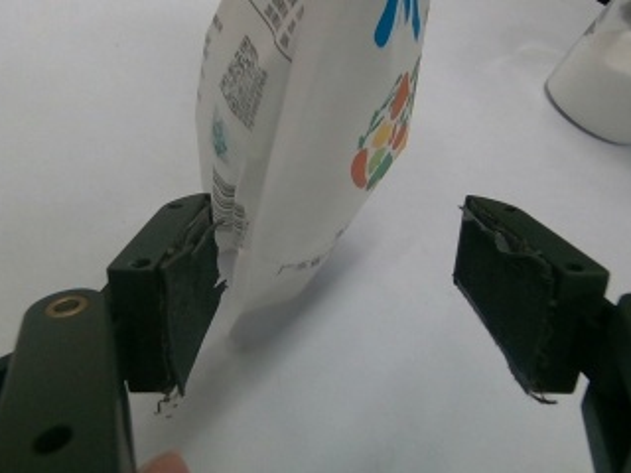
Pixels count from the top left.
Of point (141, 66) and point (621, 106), point (621, 106) is higher.
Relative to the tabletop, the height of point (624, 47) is 53 millimetres.
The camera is 136 millimetres above the tabletop.
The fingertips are 56 millimetres off the tabletop.
